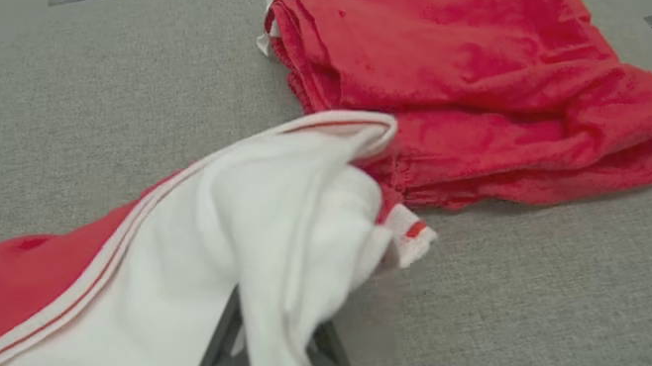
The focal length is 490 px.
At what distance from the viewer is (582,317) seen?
17.6 centimetres

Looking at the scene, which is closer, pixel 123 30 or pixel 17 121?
pixel 17 121

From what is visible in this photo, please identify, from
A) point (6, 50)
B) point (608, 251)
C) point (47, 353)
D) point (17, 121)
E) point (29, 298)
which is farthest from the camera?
point (6, 50)

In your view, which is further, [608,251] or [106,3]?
[106,3]

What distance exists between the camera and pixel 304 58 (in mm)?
212

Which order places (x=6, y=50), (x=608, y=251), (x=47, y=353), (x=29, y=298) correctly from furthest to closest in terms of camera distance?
(x=6, y=50) → (x=608, y=251) → (x=29, y=298) → (x=47, y=353)

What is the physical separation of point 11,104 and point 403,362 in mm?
244

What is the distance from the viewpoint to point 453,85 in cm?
19.3

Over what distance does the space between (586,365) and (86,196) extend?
20.5 centimetres

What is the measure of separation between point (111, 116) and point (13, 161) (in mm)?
53

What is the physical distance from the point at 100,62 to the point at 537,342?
0.262 m

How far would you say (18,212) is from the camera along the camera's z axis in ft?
0.675

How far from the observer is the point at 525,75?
0.199 metres

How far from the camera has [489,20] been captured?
265 millimetres

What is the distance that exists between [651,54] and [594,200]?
10.6 centimetres

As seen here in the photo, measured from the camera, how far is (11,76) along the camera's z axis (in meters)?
0.274

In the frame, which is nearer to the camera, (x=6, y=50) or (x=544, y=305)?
(x=544, y=305)

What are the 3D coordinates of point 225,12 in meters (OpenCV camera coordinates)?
(-0.064, -0.108, 0.309)

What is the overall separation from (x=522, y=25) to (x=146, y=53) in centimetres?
20.5

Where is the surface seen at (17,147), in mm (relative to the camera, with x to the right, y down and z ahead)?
(-156, -18, 232)

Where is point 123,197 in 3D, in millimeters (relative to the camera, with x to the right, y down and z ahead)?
(-90, 6, 210)

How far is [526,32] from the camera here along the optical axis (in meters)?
0.261

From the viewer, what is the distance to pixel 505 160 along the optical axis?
0.609ft
